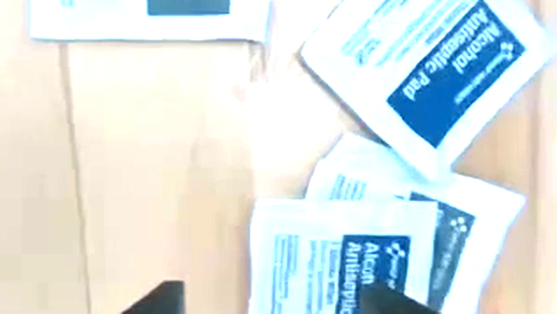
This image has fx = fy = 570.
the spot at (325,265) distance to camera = 14.9 centimeters
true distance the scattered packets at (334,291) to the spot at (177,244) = 4.3 centimeters
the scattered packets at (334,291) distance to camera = 15.0 centimeters
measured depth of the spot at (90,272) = 13.7 centimeters
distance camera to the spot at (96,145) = 13.5 centimeters
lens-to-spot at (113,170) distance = 13.7 centimeters
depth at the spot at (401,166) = 15.2 centimeters
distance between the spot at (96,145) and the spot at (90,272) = 3.1 centimeters
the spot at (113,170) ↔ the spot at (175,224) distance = 2.0 centimeters
